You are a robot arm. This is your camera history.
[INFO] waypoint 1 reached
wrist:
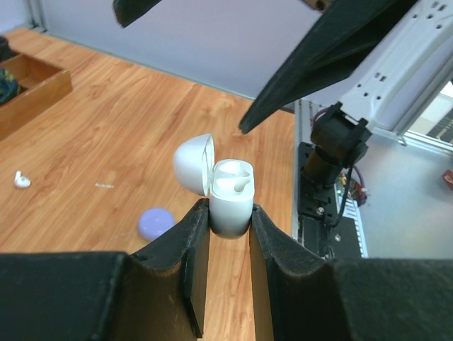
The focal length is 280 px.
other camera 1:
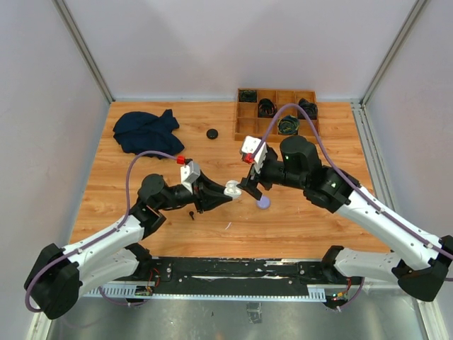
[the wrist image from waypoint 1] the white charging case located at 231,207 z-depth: 11.8 cm
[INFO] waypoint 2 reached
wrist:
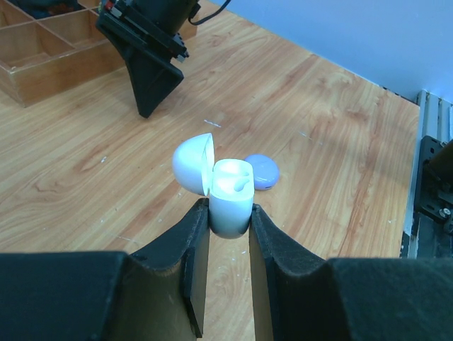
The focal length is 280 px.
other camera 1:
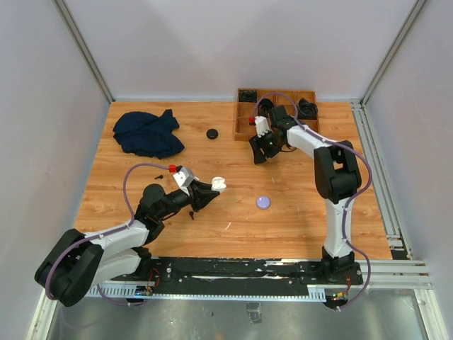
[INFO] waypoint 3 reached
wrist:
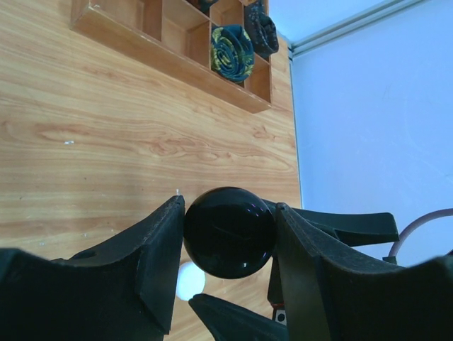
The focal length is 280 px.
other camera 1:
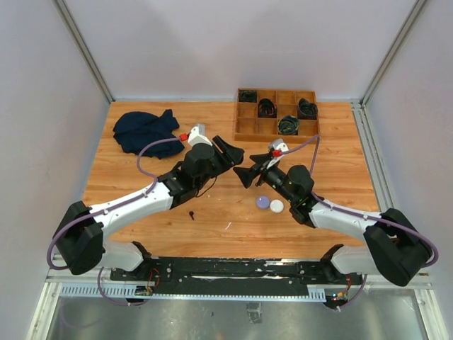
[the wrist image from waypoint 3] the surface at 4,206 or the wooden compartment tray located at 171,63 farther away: The wooden compartment tray located at 171,63
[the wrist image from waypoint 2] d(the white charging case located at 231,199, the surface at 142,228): 18.9 cm
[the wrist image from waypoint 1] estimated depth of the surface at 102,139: 47.6 cm
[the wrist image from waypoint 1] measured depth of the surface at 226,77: 76.3 cm
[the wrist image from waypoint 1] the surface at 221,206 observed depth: 11.9 cm
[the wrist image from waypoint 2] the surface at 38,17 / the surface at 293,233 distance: 45.4 cm
